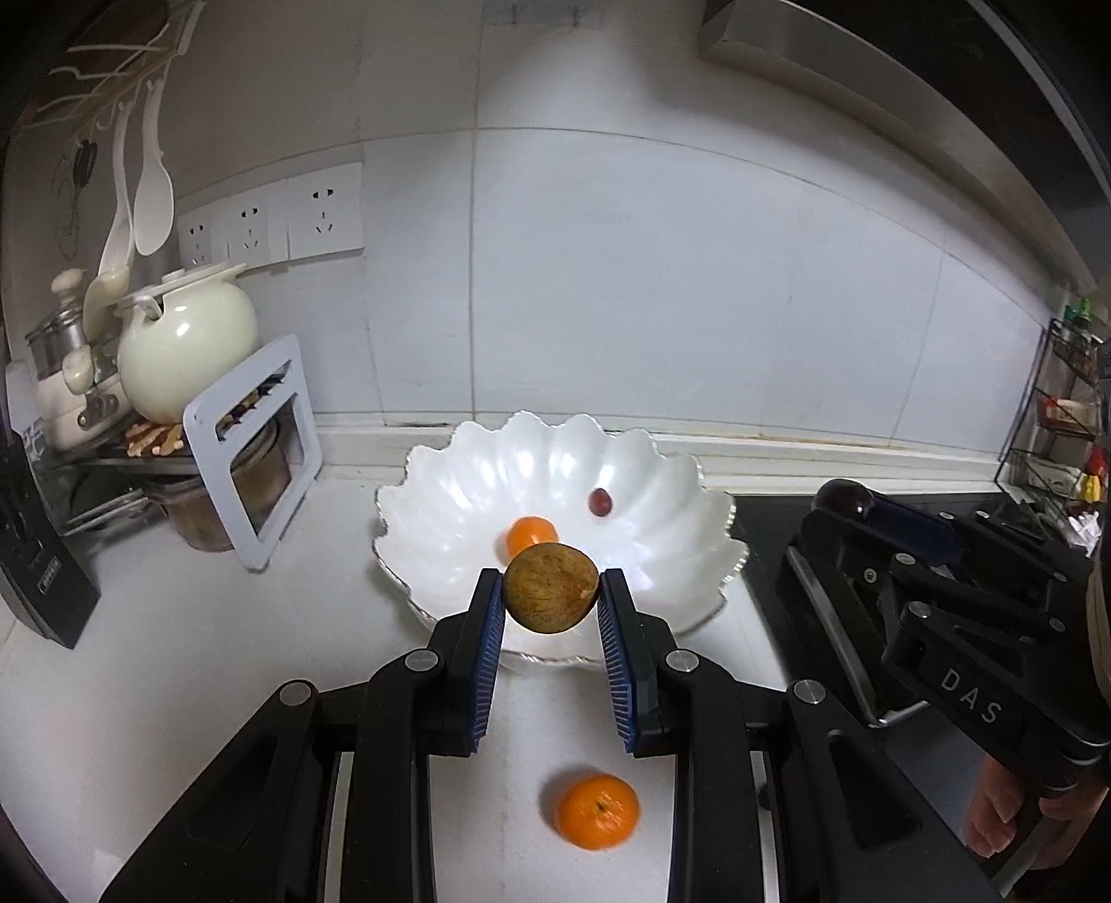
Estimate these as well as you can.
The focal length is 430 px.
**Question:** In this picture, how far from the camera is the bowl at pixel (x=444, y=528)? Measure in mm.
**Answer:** Roughly 355 mm

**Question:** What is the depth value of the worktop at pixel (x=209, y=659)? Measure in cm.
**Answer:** Roughly 23.5 cm

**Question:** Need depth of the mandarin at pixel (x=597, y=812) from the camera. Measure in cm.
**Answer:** Roughly 16.5 cm

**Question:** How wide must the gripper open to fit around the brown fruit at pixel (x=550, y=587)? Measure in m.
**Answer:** Roughly 0.026 m

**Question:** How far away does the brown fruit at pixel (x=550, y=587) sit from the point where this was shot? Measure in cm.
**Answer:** Roughly 10.9 cm

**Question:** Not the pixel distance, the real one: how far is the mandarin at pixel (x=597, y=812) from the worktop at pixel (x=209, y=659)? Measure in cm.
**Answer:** Roughly 30.7 cm

